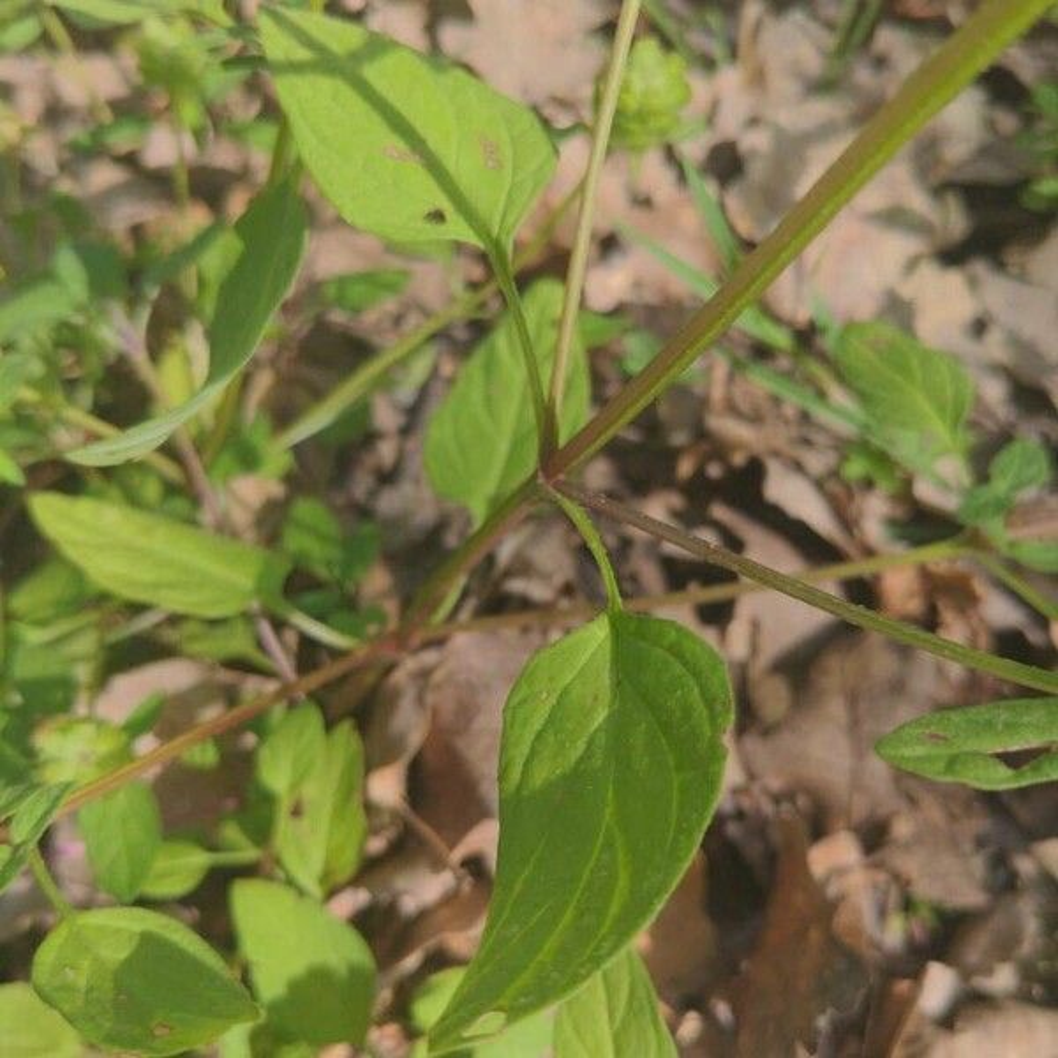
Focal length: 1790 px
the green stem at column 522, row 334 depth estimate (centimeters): 21.0
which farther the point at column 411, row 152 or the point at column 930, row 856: point at column 930, row 856
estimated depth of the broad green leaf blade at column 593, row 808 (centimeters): 18.2
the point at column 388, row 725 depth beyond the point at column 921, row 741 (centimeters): 11.5
